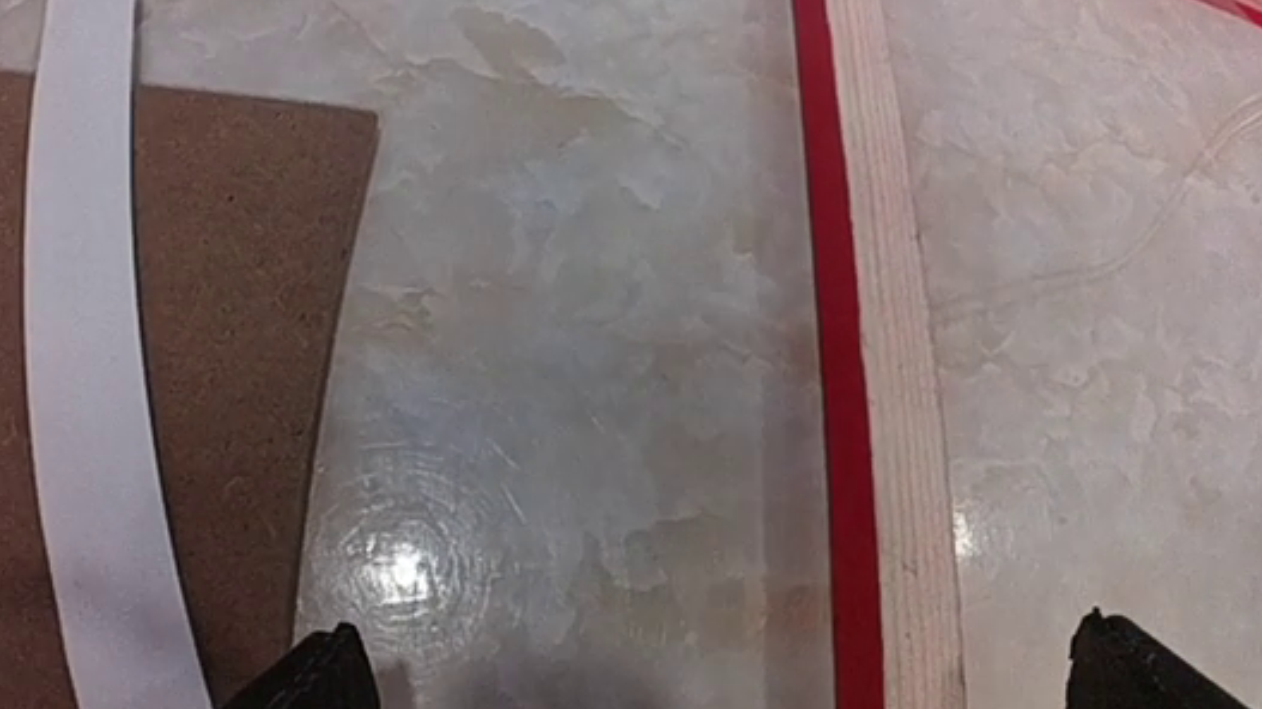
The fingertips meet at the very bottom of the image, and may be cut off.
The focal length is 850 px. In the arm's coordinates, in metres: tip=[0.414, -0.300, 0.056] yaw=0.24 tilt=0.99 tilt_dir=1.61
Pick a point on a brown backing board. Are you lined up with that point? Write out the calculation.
Brown backing board: at (250, 185)
Where the gripper would land if lowered straight down: (641, 687)
Offset right in the picture ≈ -0.083 m
Offset up in the picture ≈ 0.087 m
Picture right, in the arm's axes = (cos(yaw), sin(yaw)) = (cos(0.24), sin(0.24)) = (0.971, 0.238)
Picture up, in the arm's axes = (-sin(yaw), cos(yaw)) = (-0.238, 0.971)
Move = offset right × picture right + offset up × picture up = -0.083 × (0.971, 0.238) + 0.087 × (-0.238, 0.971) = (-0.101, 0.065) m
Goal = tip + move = (0.414, -0.300) + (-0.101, 0.065) = (0.313, -0.235) m
Length of the move = √((-0.101)² + 0.065²) = 0.120 m
Lined up (within 0.02 m)? 0.120 ≥ 0.02, so no
